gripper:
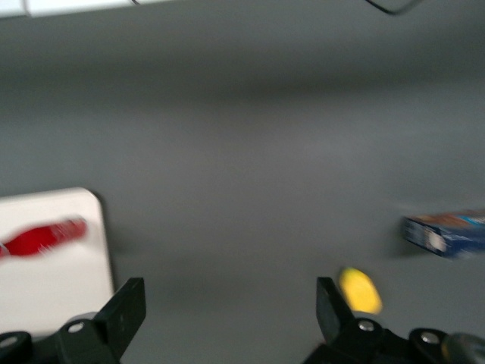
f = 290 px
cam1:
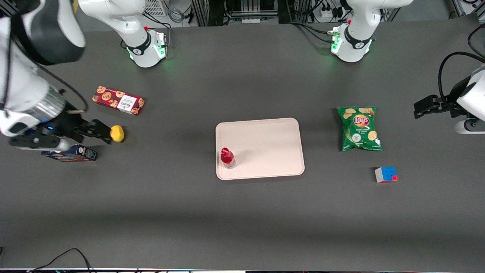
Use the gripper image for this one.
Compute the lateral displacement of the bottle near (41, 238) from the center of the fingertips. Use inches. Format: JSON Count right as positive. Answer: {"right_in": -11}
